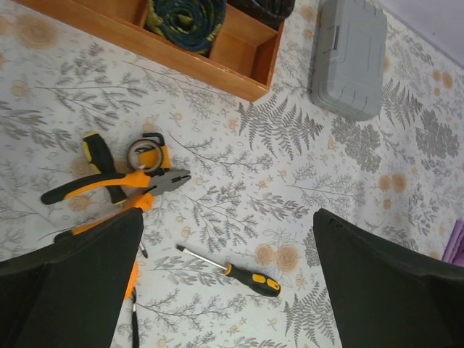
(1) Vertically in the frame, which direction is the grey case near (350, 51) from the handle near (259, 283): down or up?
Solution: up
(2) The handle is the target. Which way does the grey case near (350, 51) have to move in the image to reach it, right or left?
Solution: left
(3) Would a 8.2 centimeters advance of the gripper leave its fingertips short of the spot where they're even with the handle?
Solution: No
